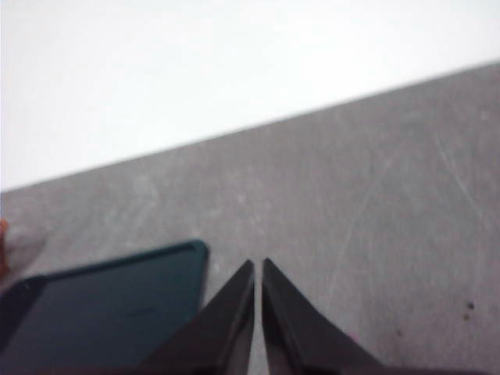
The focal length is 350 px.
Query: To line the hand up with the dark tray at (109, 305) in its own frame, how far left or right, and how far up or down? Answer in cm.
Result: It's 15.8 centimeters left and 18.5 centimeters down.
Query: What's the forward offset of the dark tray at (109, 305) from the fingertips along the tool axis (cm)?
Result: 20.5 centimeters more.
